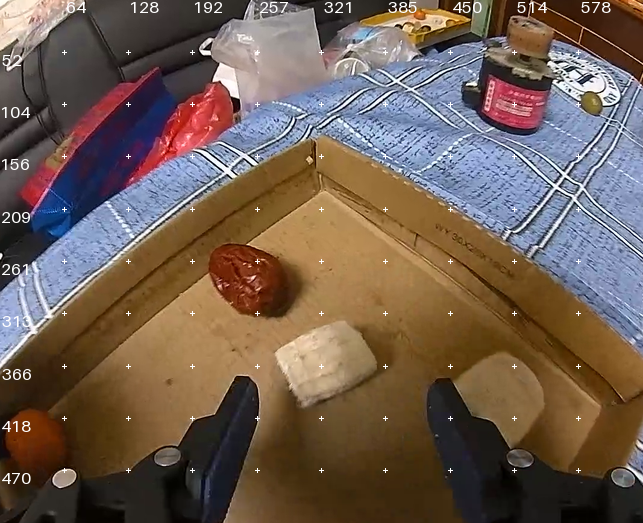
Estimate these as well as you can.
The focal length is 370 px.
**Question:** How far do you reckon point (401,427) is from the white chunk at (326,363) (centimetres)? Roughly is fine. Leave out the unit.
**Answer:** 4

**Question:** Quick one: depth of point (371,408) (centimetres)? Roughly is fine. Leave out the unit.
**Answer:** 14

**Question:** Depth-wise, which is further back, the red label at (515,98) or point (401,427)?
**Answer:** red label at (515,98)

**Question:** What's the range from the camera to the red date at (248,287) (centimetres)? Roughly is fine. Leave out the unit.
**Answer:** 15

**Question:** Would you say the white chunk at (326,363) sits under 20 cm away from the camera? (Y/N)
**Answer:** Y

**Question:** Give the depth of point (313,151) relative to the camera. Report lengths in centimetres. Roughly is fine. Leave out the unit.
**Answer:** 20

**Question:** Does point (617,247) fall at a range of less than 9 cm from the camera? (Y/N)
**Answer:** N

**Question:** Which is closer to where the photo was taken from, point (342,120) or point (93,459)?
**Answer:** point (93,459)

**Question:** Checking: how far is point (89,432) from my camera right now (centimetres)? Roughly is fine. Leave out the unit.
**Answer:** 14

